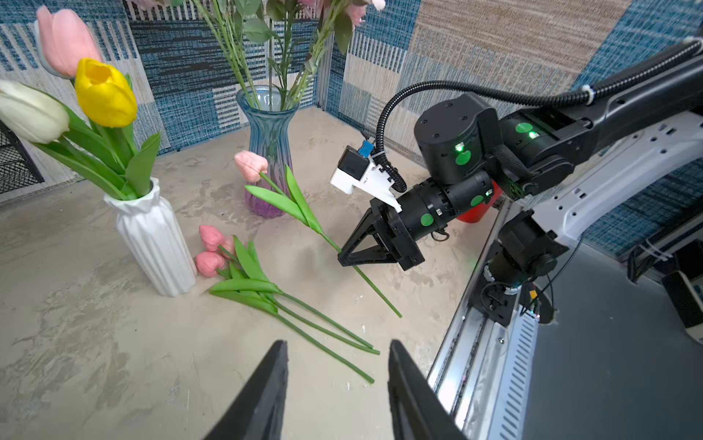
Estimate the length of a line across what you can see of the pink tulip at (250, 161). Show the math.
Physical span ≈ 3.8 cm
Edge pixels: (242, 151), (259, 173)
Apparent span = √((259 - 242)² + (173 - 151)²) = 28 px
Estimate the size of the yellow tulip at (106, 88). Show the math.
Physical span ≈ 3.9 cm
Edge pixels: (100, 124), (111, 66)
Apparent span = √((111 - 100)² + (124 - 66)²) = 59 px
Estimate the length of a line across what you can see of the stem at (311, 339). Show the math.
Physical span ≈ 17.1 cm
Edge pixels: (275, 314), (374, 382)
Apparent span = √((374 - 275)² + (382 - 314)²) = 120 px
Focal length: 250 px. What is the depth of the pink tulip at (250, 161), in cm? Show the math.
Depth = focal length × physical span / apparent span = 250 × 3.8 / 28 = 33.9 cm
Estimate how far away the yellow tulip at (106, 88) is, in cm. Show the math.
Depth = focal length × physical span / apparent span = 250 × 3.9 / 59 = 16.5 cm
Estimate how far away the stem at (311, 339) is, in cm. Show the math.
Depth = focal length × physical span / apparent span = 250 × 17.1 / 120 = 35.6 cm
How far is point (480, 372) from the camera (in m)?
0.381
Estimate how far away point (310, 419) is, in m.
0.308
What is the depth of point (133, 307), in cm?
36.2
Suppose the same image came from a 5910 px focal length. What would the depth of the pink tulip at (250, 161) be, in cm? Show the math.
Depth = focal length × physical span / apparent span = 5910 × 3.8 / 28 = 802.1 cm
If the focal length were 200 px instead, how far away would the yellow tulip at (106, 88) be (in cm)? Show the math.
Depth = focal length × physical span / apparent span = 200 × 3.9 / 59 = 13.2 cm
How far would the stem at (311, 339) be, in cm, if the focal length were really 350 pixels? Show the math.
Depth = focal length × physical span / apparent span = 350 × 17.1 / 120 = 49.9 cm
